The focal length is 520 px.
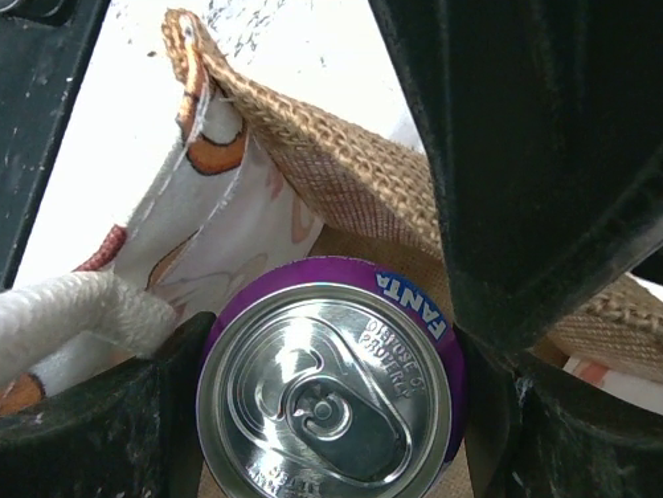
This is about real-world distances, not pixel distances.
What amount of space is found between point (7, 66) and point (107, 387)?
0.240m

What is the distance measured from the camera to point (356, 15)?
0.245 metres

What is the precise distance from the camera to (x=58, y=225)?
25.2cm

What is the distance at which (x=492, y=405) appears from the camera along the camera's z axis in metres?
0.104

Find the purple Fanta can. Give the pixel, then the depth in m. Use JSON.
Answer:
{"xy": [326, 421], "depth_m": 0.108}

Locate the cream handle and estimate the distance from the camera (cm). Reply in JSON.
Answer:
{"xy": [56, 315], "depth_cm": 8.7}

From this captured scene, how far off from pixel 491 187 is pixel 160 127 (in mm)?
218

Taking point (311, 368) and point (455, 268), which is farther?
point (311, 368)

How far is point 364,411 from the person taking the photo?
0.108m

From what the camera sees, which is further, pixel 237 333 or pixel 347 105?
pixel 347 105

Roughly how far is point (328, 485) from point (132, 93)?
21.4 cm

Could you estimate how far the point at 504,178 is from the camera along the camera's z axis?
0.199ft

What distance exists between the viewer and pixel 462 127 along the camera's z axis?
0.214 ft

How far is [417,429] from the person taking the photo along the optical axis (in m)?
0.108

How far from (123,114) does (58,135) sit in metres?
0.035

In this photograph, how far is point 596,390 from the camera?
3.46 inches

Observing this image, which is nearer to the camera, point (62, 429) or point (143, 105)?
point (62, 429)

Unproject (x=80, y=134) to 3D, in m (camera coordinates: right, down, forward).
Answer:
(-0.120, -0.055, 0.256)

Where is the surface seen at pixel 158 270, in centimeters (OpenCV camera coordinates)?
(-3.5, 0.5, 10.9)
